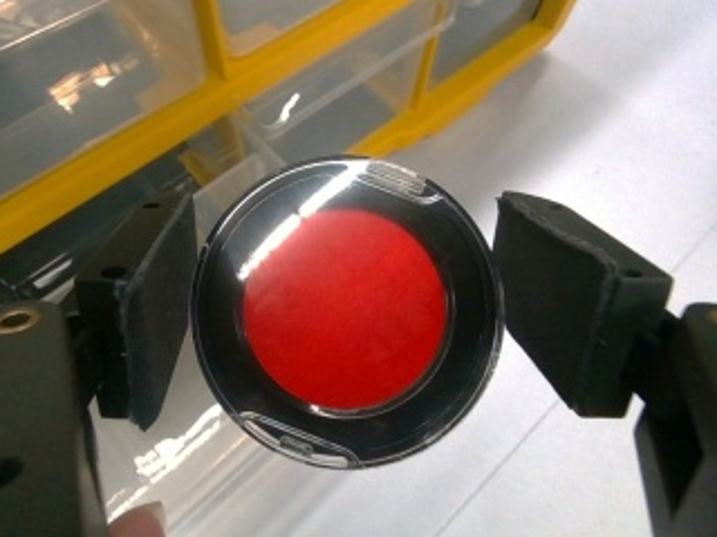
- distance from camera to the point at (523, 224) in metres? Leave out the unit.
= 0.100
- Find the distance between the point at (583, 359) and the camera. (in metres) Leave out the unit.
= 0.083
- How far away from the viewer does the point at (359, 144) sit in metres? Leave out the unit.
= 0.280
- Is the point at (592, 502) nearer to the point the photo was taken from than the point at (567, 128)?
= Yes
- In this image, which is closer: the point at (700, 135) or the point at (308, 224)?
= point at (308, 224)
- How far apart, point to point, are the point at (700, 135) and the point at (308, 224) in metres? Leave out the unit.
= 0.351
